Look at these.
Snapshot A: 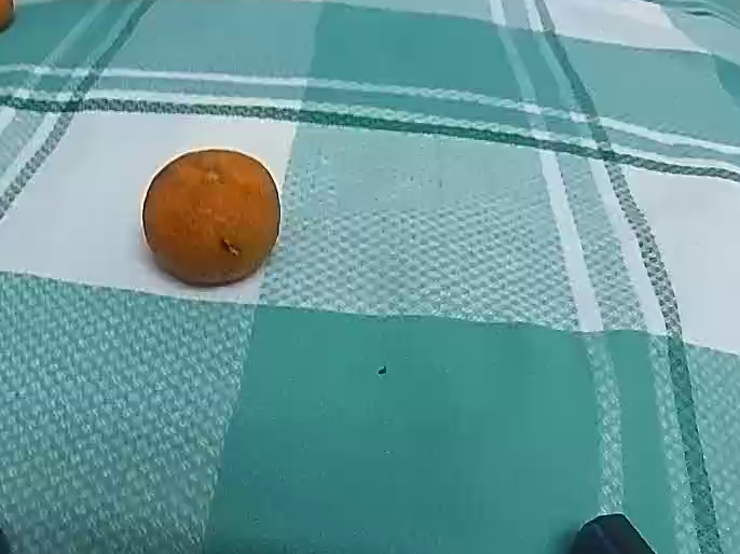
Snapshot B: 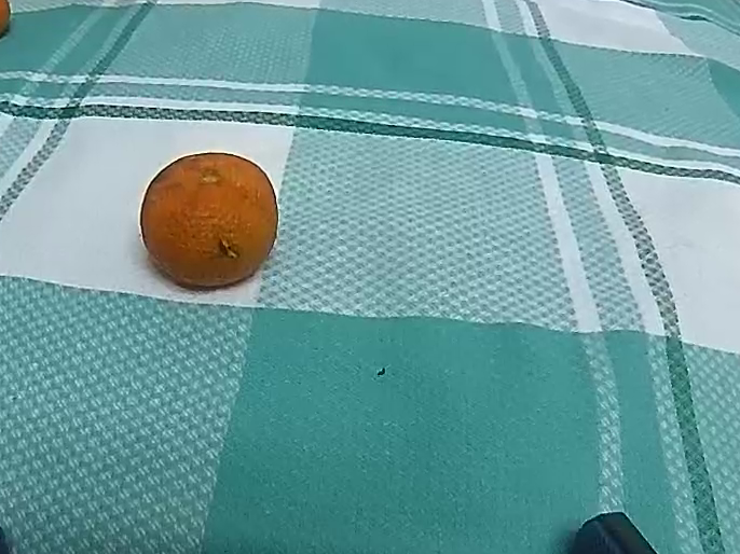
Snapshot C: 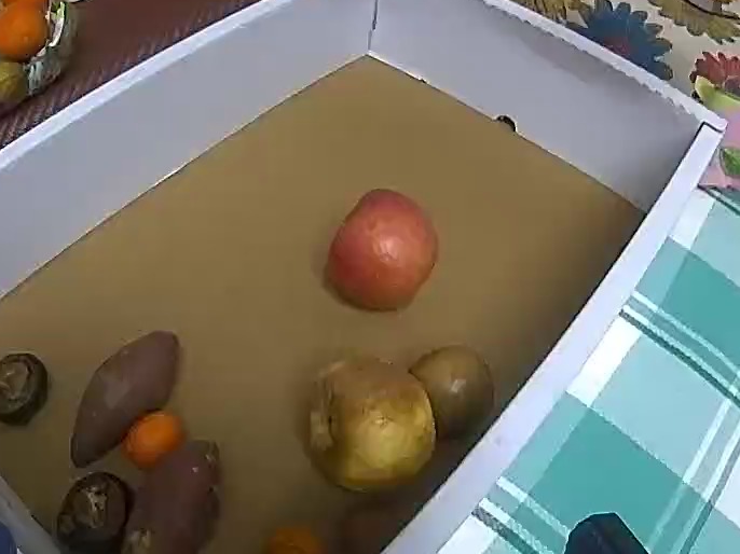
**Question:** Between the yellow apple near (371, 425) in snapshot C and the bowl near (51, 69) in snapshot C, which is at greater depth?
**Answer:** bowl

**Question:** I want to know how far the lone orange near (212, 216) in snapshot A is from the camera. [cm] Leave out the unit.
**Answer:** 14.2

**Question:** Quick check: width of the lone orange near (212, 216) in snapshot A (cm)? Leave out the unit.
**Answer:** 3.2

